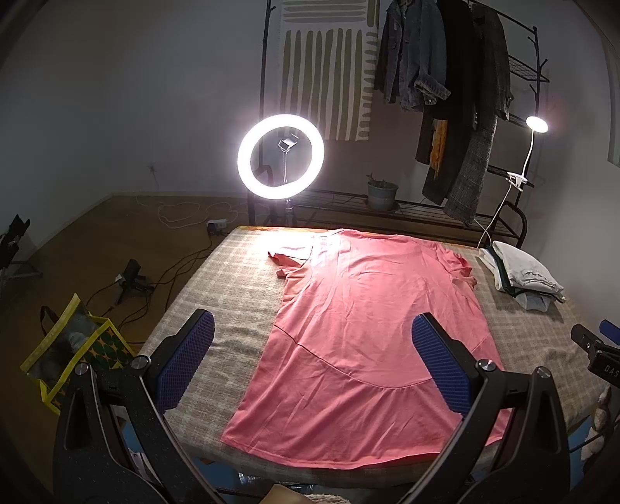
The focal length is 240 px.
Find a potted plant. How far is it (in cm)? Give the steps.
Pixel: (382, 192)
Edges: (367, 191), (396, 191)
Span in the image = 396 - 367 = 29 px
True span ≈ 14.2 cm
Distance = focal length * true span / span in the image = 240 * 14.2 / 29 = 117.5 cm
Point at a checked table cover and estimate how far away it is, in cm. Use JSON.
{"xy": [233, 287], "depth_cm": 53.6}
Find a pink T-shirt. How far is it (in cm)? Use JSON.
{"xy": [360, 330], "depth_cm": 42.7}
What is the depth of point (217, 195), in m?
1.875
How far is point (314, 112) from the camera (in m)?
0.983
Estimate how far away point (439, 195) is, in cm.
111.4
